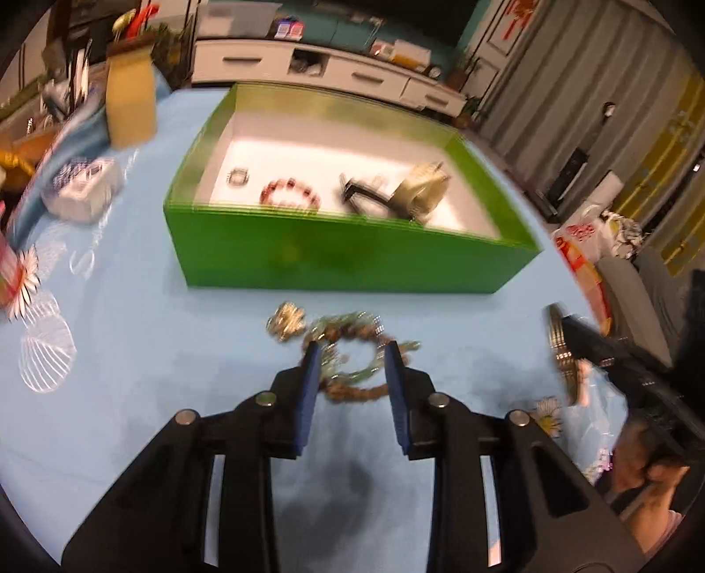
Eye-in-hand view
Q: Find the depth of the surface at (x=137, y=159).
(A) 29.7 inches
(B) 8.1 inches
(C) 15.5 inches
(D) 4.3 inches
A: B
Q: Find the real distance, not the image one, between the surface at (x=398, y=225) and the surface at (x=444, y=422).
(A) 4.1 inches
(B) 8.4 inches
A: A
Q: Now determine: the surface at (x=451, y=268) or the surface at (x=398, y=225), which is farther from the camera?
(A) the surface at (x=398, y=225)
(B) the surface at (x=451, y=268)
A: B
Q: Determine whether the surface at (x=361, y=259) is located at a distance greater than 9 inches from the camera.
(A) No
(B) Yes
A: A
